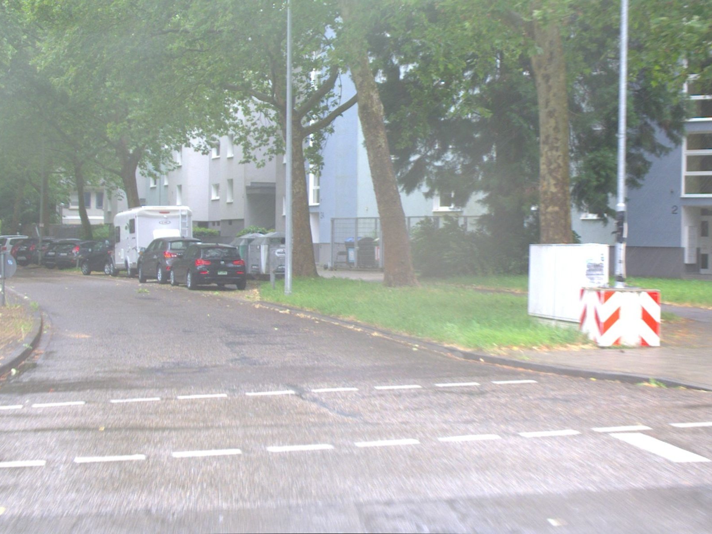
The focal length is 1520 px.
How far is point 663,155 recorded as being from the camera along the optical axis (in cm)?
5669

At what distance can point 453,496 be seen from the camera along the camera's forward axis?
357 inches

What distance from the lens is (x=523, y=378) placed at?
16753mm

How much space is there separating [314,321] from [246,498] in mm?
18285

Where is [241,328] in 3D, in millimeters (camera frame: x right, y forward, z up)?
(-1895, 25278, -1014)

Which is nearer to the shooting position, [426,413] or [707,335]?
[426,413]

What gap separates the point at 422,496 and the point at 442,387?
681 centimetres

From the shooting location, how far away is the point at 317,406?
46.3 feet

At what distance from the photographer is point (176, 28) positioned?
45.2 m

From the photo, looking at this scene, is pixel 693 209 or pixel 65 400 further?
pixel 693 209

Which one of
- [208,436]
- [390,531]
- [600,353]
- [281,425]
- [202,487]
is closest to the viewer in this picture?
[390,531]

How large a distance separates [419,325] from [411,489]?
44.9 feet

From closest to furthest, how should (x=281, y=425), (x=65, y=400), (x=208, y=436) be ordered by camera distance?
(x=208, y=436) < (x=281, y=425) < (x=65, y=400)

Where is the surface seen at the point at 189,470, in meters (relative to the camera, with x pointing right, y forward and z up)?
(-1.11, 10.16, -1.35)

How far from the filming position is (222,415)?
13.4 m

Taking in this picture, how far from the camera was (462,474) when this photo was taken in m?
9.94

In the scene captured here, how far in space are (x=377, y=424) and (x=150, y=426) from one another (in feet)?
7.81

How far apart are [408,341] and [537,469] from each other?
1261 cm

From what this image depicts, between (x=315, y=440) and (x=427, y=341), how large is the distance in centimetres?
1038

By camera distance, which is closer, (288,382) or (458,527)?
(458,527)

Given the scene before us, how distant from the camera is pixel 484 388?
51.4 ft

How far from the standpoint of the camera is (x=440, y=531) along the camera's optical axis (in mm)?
8039

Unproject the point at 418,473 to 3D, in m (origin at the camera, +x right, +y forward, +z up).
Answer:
(0.41, 10.02, -1.35)
